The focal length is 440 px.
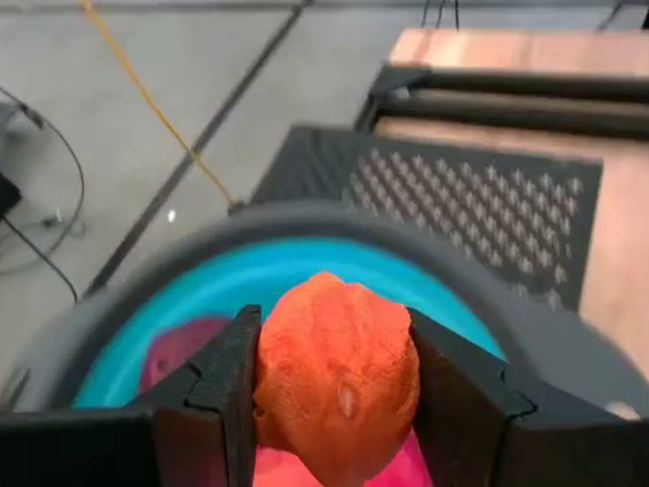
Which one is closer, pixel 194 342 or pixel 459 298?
pixel 194 342

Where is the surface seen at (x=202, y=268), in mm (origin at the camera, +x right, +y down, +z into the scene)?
(-60, 12, 209)

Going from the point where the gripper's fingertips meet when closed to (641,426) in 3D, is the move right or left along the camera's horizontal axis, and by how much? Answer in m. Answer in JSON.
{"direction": "right", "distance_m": 0.027}

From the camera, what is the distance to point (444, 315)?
17.8 centimetres

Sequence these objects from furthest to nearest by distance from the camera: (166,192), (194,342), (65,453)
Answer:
1. (166,192)
2. (194,342)
3. (65,453)

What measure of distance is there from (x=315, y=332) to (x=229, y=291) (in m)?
0.134

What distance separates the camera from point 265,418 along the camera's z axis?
0.084 metres

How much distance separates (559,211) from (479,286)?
0.440ft

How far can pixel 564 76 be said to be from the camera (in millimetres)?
494

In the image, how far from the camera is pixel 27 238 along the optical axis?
1849 mm

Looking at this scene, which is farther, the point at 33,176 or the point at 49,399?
the point at 33,176

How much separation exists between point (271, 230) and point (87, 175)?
2.167 metres

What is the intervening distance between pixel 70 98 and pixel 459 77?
2.672 metres

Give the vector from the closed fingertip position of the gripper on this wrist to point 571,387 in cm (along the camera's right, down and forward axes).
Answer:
(7.1, 2.3, 2.4)

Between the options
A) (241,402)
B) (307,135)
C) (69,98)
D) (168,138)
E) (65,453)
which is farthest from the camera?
(69,98)

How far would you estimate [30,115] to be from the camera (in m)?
2.372

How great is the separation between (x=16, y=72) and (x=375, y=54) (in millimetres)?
2518

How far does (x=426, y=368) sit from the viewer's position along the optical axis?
86 millimetres

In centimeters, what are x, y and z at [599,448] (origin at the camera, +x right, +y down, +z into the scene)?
(2.7, 2.1, 4.5)

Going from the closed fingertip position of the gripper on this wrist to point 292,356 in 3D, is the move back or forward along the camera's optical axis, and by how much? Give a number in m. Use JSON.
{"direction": "back", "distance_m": 0.025}

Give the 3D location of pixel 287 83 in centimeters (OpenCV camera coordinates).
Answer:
(-18.0, -76.1, 207.8)

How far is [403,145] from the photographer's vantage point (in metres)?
0.321

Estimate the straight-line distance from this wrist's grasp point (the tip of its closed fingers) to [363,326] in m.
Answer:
0.020

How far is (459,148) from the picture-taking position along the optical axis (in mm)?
308

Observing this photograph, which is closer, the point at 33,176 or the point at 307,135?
the point at 307,135

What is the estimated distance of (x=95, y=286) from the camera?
1618 millimetres

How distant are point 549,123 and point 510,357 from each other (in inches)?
15.74
